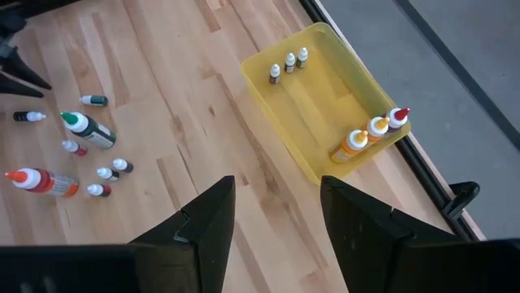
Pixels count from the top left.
Query: Which way, right or left, would I slide the gripper in a photo edit to move it away from the green-labelled bottle at pixel (80, 123)? Format: JSON
Result: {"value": "right"}
Query: A robot computes the horizontal offset from the white cap at pixel (275, 69) to the green-labelled bottle at pixel (80, 123) in image pixels, with x increasing rightward. Is that offset positive or negative? Format: JSON
Result: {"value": "negative"}
Query: Does a band rising from the image's bottom edge touch the white cap at pixel (275, 69) before it touches the green-labelled bottle at pixel (80, 123)? Format: JSON
Result: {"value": "no"}
Query: If someone viewed this photo upside down, would the green-labelled bottle at pixel (80, 123) look higher than the white cap at pixel (275, 69) to them? Format: JSON
Result: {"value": "yes"}
